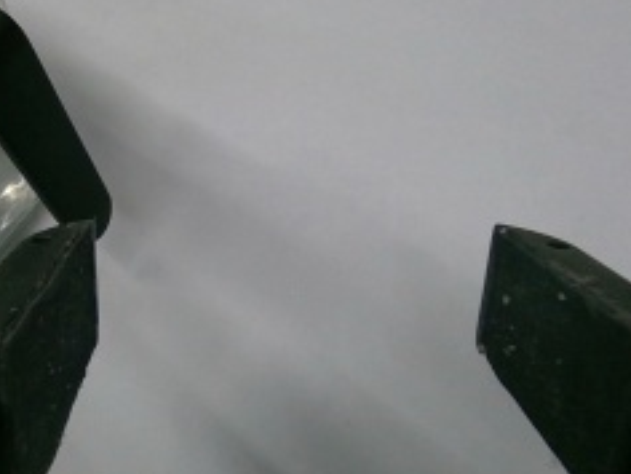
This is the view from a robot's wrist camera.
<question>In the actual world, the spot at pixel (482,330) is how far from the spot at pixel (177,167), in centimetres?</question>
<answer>11.2 cm</answer>
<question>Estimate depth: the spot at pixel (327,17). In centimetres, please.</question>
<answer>22.6 cm</answer>
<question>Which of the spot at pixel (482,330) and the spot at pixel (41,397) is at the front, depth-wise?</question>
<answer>the spot at pixel (41,397)</answer>
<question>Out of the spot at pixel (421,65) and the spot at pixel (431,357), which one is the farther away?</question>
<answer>the spot at pixel (421,65)</answer>
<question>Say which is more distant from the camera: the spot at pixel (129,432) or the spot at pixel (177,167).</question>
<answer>the spot at pixel (177,167)</answer>
